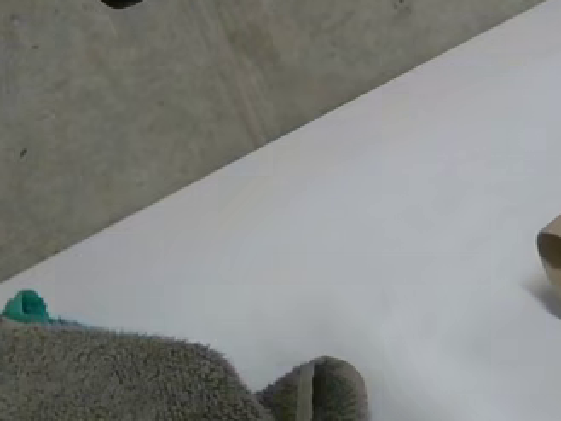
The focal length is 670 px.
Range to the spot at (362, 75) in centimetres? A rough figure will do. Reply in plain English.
The distance from the camera to the spot at (362, 75) is 75 cm.

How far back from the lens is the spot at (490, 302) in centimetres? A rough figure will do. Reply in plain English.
The range from the camera to the spot at (490, 302) is 37 cm.

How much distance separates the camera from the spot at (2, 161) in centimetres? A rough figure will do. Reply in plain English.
As far as I can tell, the spot at (2, 161) is 65 cm from the camera.

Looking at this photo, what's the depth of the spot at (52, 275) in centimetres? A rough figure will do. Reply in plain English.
Relative to the camera, the spot at (52, 275) sits at a depth of 64 cm.

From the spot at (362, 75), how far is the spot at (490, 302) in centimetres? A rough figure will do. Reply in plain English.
The straight-line distance between the spot at (362, 75) and the spot at (490, 302) is 43 cm.

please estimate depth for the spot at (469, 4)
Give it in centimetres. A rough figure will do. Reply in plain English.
In this image, the depth of the spot at (469, 4) is roughly 77 cm.

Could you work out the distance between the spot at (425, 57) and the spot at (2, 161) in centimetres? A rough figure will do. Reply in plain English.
distance from the spot at (425, 57) to the spot at (2, 161) is roughly 46 cm

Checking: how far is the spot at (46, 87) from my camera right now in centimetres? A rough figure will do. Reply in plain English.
From the lens, the spot at (46, 87) is about 64 cm away.

